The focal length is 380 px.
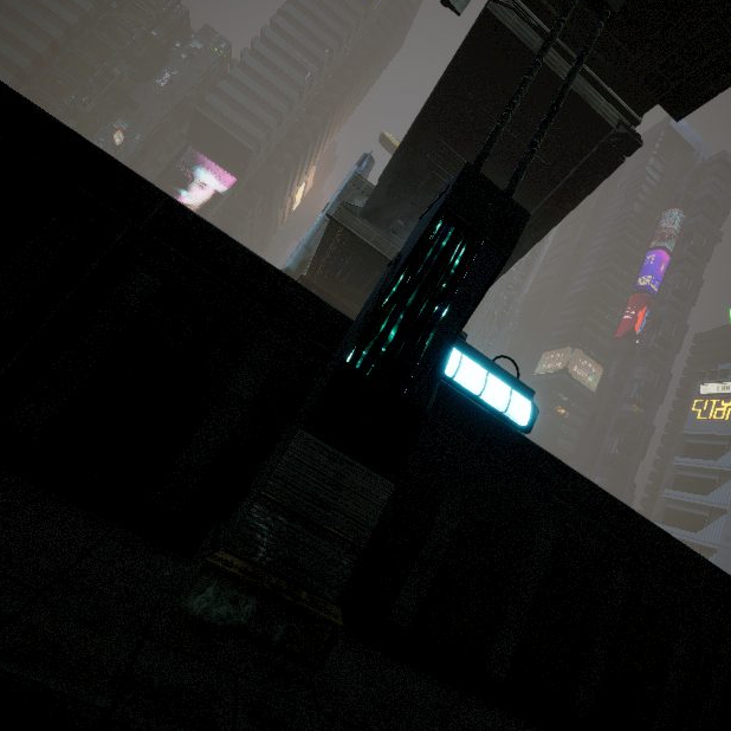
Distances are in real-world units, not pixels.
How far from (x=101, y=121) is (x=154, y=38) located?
617 inches

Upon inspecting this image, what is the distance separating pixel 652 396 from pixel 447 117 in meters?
83.7

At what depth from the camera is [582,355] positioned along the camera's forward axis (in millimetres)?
77797

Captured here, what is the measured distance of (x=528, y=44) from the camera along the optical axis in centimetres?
897

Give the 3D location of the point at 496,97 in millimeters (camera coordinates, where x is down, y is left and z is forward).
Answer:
(-6806, -3308, 9705)

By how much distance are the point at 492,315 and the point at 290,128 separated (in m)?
47.5

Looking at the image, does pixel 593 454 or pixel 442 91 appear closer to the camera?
pixel 442 91

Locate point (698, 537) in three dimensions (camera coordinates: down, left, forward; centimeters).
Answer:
(2535, -4904, 5610)

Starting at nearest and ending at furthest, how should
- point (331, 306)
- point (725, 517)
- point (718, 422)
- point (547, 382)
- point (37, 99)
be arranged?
1. point (331, 306)
2. point (37, 99)
3. point (725, 517)
4. point (718, 422)
5. point (547, 382)

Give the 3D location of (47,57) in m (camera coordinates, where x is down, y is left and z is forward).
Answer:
(-40.63, 41.90, 49.80)

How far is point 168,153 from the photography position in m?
56.9

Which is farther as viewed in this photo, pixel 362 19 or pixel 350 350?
pixel 362 19

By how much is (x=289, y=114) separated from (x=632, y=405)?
79.4 meters

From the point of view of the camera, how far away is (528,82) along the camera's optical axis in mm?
3039

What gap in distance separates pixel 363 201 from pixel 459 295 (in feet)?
36.1

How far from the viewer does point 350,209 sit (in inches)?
493

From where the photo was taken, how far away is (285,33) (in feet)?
191

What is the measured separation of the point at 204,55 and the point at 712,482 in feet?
337

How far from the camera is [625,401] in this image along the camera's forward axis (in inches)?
2922

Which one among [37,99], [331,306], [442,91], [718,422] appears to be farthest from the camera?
[718,422]

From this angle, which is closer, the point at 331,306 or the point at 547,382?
the point at 331,306

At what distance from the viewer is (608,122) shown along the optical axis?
949 cm

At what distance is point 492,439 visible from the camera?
330cm
